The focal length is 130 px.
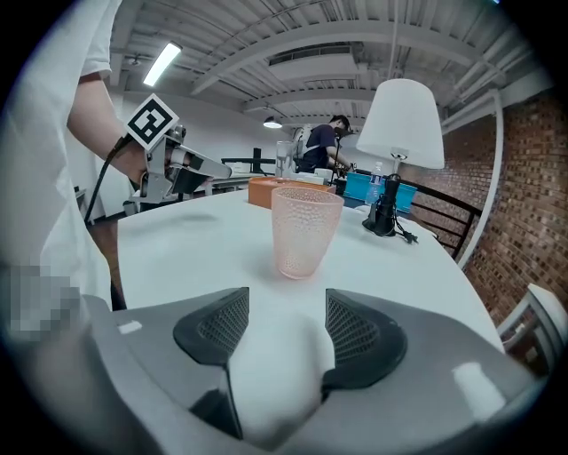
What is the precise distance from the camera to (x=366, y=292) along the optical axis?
141mm

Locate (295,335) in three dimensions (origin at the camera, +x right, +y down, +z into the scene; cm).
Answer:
(0.9, 9.5, 9.7)

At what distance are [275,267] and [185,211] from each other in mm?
307

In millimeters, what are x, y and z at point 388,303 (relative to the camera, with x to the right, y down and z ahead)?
(65, 50, 66)

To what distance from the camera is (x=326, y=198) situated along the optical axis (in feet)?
0.516

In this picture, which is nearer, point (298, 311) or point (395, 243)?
point (298, 311)

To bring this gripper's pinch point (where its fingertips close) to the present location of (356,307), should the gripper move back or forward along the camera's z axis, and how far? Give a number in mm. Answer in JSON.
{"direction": "back", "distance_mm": 33}

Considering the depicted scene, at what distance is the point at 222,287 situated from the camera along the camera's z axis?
0.441 ft

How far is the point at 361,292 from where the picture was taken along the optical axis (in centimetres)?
14.2

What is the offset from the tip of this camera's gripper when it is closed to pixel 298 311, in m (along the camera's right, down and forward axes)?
(0.020, 0.032, 0.013)

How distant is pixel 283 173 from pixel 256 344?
1.350ft

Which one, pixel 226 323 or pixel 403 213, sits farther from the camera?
pixel 403 213

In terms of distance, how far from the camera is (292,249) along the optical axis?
5.27 inches

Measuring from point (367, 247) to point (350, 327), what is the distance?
0.206 m

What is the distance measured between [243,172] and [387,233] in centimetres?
172.8

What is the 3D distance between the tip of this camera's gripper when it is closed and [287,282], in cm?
5.1

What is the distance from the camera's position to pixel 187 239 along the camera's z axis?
20.8 cm

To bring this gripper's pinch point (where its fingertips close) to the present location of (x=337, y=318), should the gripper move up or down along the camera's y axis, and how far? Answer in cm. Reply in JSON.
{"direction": "down", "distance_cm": 1.8}

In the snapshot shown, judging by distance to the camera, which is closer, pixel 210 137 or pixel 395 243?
pixel 395 243

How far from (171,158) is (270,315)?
25.0 cm

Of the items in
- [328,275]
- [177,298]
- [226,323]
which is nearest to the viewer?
[226,323]

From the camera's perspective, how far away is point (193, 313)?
61mm

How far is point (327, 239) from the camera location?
5.12 inches

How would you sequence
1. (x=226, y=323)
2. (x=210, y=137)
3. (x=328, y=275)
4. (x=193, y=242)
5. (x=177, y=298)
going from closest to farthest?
(x=226, y=323)
(x=177, y=298)
(x=328, y=275)
(x=193, y=242)
(x=210, y=137)

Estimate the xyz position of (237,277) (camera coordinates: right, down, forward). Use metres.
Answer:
(-0.058, 0.064, 0.151)

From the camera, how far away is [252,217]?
0.324 metres

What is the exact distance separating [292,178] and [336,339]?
29.04 inches
